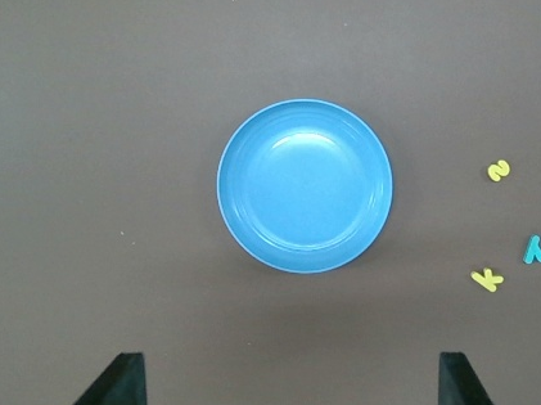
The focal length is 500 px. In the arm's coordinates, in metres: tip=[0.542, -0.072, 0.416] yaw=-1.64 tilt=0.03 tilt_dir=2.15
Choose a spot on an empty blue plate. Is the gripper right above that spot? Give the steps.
Empty blue plate: at (305, 185)
Where the gripper would land: (326, 190)
Error right in the picture ≈ -0.024 m
Error up in the picture ≈ 0.005 m
Picture right, in the arm's axes = (cos(yaw), sin(yaw)) = (cos(-1.64), sin(-1.64)) = (-0.069, -0.998)
Picture up, in the arm's axes = (-sin(yaw), cos(yaw)) = (0.998, -0.069)
Move = error right · picture right + error up · picture up = -0.024 · (-0.069, -0.998) + 0.005 · (0.998, -0.069) = (0.007, 0.024) m
New position = tip + move = (0.542, -0.072) + (0.007, 0.024) = (0.549, -0.048) m
Length of the move = √(0.007² + 0.024²) = 0.025 m
Lined up (within 0.02 m)? 0.025 ≥ 0.02, so no
